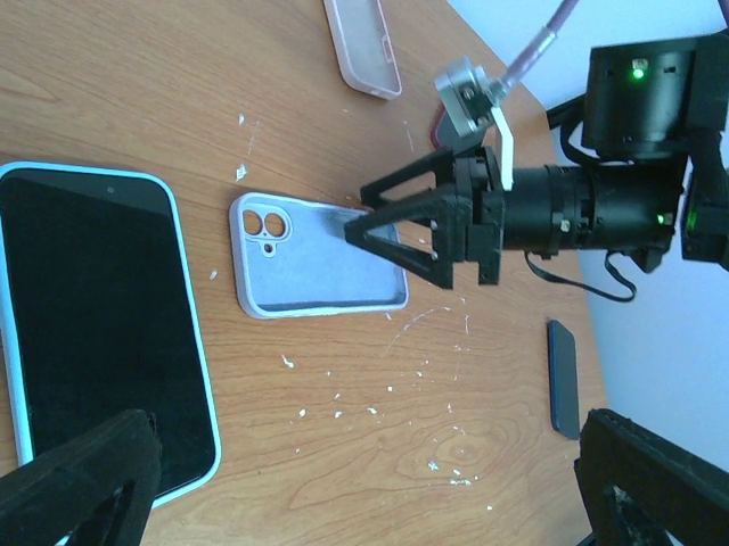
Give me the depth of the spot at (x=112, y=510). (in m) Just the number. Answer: 0.081
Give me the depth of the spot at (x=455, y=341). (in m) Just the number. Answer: 0.415
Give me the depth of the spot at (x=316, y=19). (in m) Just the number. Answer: 0.373
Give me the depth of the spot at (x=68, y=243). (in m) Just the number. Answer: 0.185
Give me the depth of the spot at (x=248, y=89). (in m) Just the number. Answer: 0.298
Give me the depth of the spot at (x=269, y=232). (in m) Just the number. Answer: 0.281
